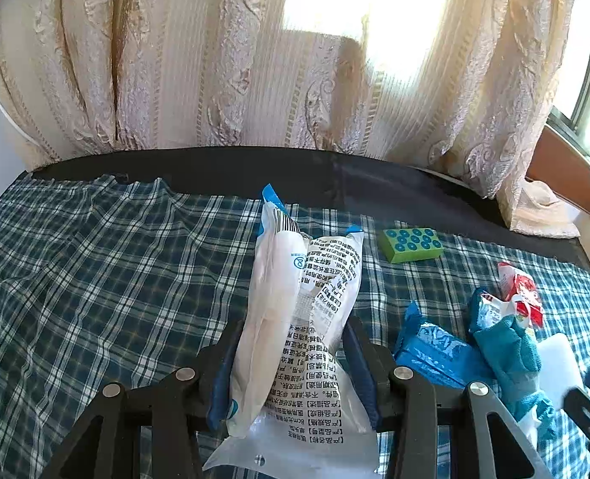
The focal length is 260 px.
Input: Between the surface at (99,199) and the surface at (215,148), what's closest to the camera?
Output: Closer: the surface at (99,199)
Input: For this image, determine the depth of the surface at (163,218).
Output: Maybe 225 mm.
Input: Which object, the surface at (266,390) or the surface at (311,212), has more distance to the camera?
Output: The surface at (311,212), it's more distant.
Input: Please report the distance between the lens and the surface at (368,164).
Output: About 317 mm from the camera.
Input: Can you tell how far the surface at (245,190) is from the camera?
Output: I'd say 269 mm.
